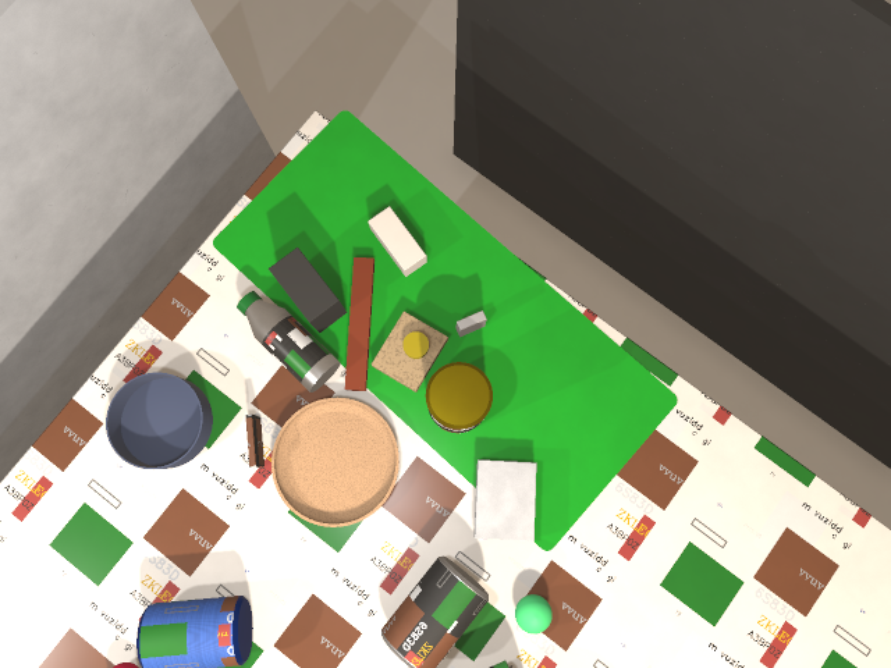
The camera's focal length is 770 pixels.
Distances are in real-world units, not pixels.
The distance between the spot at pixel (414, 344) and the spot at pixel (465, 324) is 6.7 centimetres.
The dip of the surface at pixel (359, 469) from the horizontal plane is 0°.
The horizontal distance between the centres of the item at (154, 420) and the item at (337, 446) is 21.6 centimetres.
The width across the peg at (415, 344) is 3.2 centimetres.
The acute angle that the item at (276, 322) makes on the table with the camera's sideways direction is 44°.
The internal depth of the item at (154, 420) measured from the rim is 3.7 centimetres.
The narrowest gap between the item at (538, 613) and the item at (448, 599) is 3.5 centimetres.
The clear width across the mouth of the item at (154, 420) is 11.0 centimetres.
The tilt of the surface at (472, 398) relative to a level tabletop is 0°.
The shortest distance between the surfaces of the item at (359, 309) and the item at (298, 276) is 0.5 centimetres.
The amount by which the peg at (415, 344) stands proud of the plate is 1.4 centimetres.
